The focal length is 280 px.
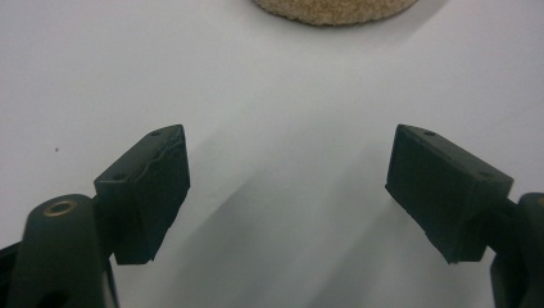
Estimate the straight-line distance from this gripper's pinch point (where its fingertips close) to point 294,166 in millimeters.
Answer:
16

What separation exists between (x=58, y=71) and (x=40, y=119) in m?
0.04

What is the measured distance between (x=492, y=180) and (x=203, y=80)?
130 millimetres

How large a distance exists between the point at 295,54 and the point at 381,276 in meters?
0.12

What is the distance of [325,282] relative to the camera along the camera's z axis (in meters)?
0.10

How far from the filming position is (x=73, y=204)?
6.7cm

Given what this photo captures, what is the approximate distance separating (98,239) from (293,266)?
65mm

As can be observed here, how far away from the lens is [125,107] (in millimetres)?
145

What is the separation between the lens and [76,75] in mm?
160

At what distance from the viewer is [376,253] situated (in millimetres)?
100

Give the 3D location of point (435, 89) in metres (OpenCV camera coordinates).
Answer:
(0.078, -0.031, 0.133)

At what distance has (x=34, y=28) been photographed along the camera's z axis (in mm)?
186

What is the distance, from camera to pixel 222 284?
9.9cm

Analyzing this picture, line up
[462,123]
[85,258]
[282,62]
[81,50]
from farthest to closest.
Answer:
[81,50], [282,62], [462,123], [85,258]

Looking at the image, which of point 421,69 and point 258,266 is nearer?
point 258,266

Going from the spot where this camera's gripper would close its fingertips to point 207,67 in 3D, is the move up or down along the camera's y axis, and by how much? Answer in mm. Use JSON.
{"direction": "up", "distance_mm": 43}

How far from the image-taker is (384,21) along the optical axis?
16.0 cm

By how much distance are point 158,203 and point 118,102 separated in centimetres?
9.2

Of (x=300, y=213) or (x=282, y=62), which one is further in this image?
(x=282, y=62)

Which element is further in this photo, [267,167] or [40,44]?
[40,44]

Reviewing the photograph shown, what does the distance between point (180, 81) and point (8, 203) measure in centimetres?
9.5

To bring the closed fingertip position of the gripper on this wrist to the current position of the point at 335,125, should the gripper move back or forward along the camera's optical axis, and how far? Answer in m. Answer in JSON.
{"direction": "forward", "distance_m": 0.020}

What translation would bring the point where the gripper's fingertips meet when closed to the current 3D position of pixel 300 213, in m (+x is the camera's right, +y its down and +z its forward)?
(0.007, 0.028, 0.002)

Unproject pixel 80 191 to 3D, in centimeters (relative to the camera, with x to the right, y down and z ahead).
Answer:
(-8.5, 1.7, 12.2)

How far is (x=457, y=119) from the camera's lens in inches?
4.87

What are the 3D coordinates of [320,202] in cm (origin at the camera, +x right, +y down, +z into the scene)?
(1.9, 1.9, 11.1)

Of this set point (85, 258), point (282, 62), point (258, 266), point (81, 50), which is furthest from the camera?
point (81, 50)
